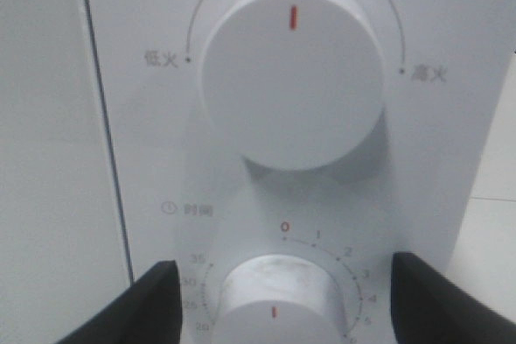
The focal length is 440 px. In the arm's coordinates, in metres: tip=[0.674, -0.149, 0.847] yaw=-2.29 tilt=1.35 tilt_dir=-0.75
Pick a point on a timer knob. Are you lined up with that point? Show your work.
Timer knob: pixel (275, 314)
Where the gripper would land if lowered vertically: (281, 285)
Error right in the picture ≈ -0.001 m
Error up in the picture ≈ -0.009 m
Picture right, in the arm's axes = (cos(yaw), sin(yaw)) = (cos(-2.29), sin(-2.29)) = (-0.659, -0.752)
Picture up, in the arm's axes = (-sin(yaw), cos(yaw)) = (0.752, -0.659)
Move = error right × picture right + error up × picture up = -0.001 × (-0.659, -0.752) + (-0.009) × (0.752, -0.659) = (-0.006, 0.007) m
New position = tip + move = (0.674, -0.149) + (-0.006, 0.007) = (0.668, -0.142) m
Length of the move = √((-0.006)² + 0.007²) = 0.009 m
Lined up (within 0.02 m)? 0.009 < 0.02, so yes
